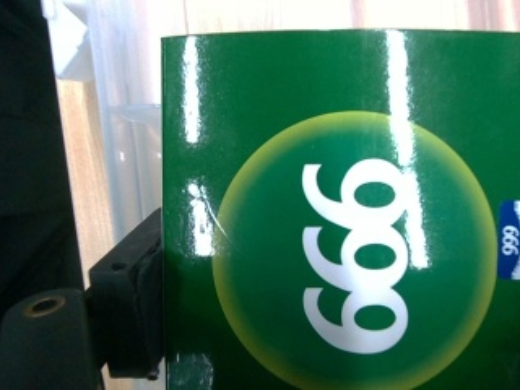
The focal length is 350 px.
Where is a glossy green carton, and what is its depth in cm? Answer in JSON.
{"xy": [353, 138], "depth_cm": 6.7}
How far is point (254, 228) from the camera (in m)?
0.069
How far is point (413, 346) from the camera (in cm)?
7.0
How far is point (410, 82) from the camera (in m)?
0.067
